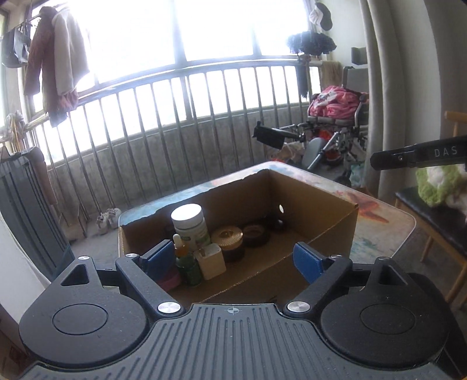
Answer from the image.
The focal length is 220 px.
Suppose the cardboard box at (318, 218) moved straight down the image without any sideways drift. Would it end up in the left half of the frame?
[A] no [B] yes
[A] no

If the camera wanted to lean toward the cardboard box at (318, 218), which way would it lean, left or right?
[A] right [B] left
[A] right

